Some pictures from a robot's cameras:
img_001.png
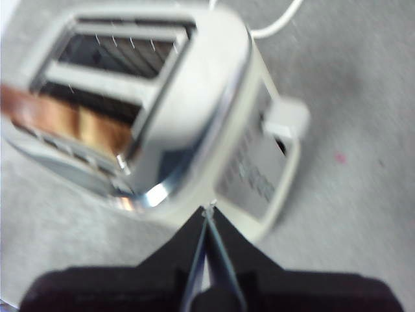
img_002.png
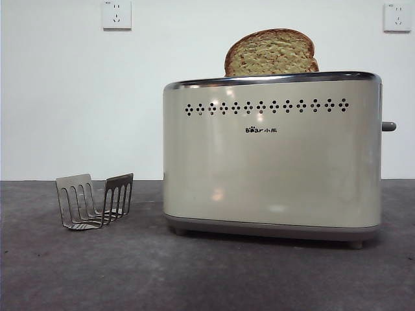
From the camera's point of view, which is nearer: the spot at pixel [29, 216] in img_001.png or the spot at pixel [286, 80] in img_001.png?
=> the spot at pixel [286, 80] in img_001.png
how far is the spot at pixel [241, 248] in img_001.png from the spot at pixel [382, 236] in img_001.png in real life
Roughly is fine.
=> 23 cm
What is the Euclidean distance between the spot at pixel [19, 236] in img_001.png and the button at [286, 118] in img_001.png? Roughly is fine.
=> 49 cm
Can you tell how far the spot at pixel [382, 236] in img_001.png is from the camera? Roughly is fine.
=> 27 cm
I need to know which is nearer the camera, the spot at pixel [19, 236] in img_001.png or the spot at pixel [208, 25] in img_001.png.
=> the spot at pixel [208, 25] in img_001.png
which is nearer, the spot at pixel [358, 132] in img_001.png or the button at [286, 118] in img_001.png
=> the button at [286, 118] in img_001.png
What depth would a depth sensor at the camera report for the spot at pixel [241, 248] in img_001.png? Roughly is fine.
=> 9 cm
